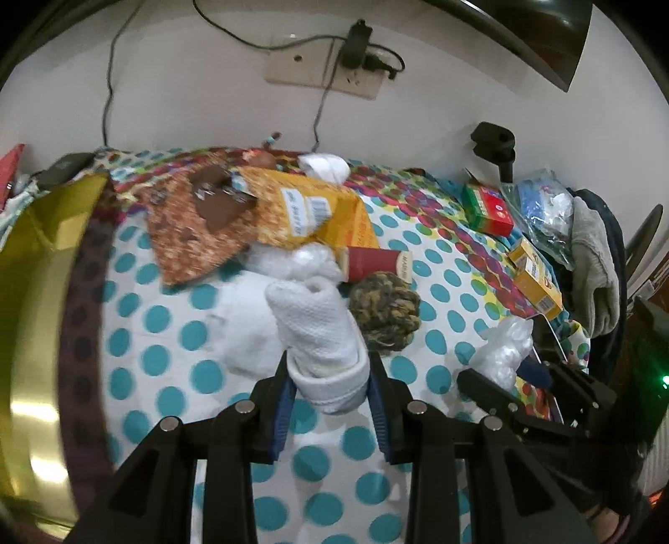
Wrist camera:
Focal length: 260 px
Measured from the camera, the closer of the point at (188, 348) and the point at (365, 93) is the point at (188, 348).
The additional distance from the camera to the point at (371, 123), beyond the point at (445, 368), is 160 mm.
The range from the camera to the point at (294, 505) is 115 mm.
